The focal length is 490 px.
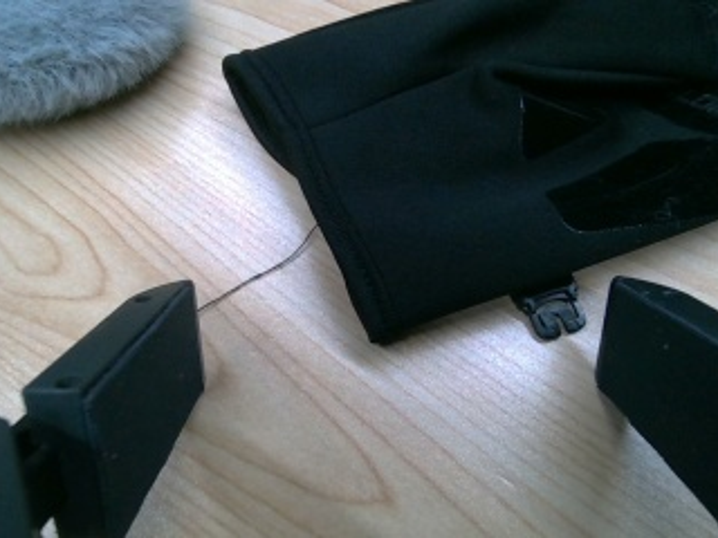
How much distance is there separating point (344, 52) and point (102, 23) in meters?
0.068

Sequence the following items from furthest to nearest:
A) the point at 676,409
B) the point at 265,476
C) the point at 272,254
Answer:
the point at 272,254 > the point at 265,476 > the point at 676,409

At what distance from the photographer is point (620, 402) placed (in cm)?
9.1

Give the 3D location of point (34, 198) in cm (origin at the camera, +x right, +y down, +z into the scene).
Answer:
(-8.2, -1.8, 12.2)

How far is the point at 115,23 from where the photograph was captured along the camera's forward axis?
132mm

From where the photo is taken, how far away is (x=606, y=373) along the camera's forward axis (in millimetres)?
95

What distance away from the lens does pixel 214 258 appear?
113 millimetres

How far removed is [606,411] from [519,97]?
7.4cm

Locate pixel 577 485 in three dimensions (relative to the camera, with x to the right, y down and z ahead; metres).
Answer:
(0.041, 0.041, 0.092)

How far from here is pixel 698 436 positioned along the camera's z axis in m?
0.067

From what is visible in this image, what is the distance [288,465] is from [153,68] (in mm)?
115

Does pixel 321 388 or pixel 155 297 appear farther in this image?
pixel 321 388

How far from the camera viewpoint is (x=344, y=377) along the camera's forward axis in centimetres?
10.1

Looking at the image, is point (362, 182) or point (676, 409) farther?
point (362, 182)

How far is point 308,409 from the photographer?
9.7 centimetres

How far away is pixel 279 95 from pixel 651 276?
0.319 feet

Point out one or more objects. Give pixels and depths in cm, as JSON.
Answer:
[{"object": "small black clip", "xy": [550, 310], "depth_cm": 10.6}]

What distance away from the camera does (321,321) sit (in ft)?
0.349
